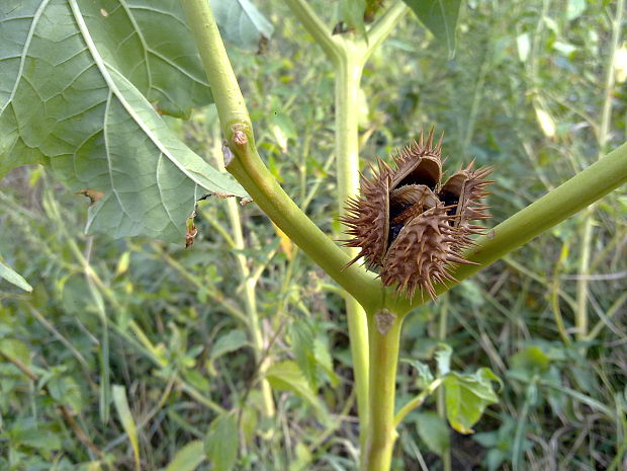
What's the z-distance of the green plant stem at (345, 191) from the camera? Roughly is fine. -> approx. 30 centimetres
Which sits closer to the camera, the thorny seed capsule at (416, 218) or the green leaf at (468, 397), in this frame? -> the thorny seed capsule
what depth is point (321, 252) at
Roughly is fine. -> approx. 23 centimetres
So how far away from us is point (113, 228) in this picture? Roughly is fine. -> approx. 27 centimetres
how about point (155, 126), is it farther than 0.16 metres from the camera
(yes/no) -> yes
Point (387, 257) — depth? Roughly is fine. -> approx. 23 centimetres
